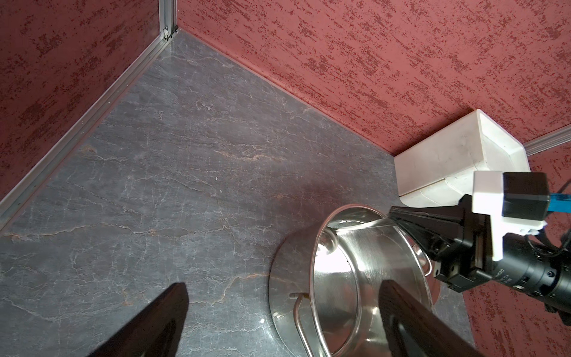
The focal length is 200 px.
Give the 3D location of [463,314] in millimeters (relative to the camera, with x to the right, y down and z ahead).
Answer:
(575, 409, 637)

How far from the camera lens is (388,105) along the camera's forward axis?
2.215ft

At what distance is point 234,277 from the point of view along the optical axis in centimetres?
38.4

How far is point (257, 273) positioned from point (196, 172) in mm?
234

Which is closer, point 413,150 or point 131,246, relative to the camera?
point 131,246

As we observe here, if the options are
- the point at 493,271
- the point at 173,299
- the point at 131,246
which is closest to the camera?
the point at 173,299

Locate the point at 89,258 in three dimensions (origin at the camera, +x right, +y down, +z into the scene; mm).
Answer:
(-295, 116, 304)

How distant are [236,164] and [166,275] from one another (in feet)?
0.810

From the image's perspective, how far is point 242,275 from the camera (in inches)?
15.36

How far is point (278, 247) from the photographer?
445 mm

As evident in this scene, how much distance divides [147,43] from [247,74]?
274 mm

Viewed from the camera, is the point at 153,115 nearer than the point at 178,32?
Yes

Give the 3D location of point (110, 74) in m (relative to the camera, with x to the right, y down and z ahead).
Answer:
(-0.388, -0.215, 0.448)

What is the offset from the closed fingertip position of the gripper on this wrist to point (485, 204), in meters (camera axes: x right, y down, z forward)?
(0.188, -0.026, 0.091)

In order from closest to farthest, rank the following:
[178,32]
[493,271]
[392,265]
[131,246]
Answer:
[493,271] → [131,246] → [392,265] → [178,32]

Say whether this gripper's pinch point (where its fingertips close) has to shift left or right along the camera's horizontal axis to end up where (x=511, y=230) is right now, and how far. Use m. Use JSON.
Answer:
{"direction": "right", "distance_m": 0.215}

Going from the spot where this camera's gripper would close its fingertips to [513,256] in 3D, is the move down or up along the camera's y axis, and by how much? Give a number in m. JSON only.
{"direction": "down", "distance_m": 0.030}

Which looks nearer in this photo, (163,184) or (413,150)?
(163,184)

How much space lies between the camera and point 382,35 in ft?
1.709

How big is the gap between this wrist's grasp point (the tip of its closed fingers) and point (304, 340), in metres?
0.188

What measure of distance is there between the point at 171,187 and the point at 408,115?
0.752m

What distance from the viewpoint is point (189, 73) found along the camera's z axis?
1.706 feet

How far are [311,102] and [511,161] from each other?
0.677 metres

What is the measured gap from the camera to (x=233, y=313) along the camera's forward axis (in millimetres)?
360

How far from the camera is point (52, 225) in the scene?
0.300m

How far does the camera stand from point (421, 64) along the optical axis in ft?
1.836

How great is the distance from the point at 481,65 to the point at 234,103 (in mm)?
670
